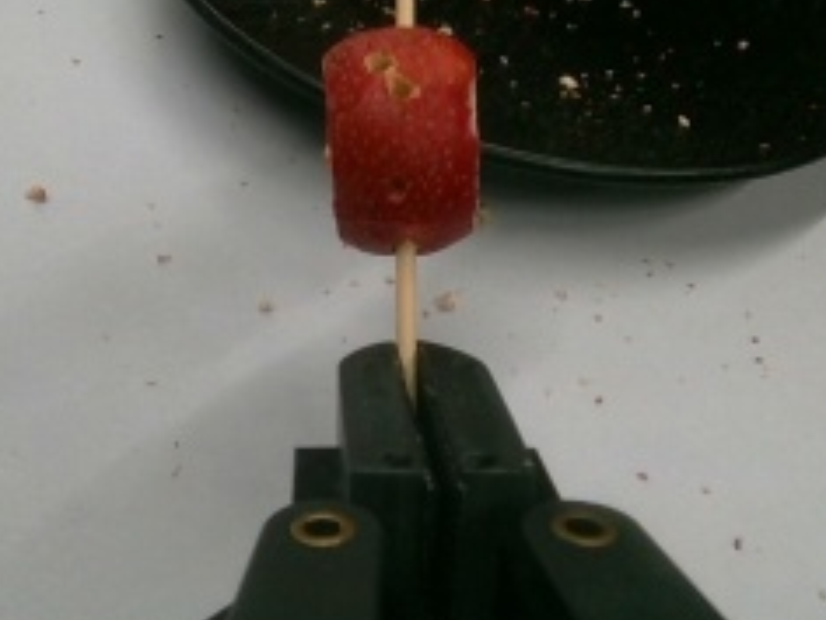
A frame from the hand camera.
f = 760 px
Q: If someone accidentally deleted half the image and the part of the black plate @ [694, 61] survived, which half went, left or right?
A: Left
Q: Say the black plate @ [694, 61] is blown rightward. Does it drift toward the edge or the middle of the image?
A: The edge
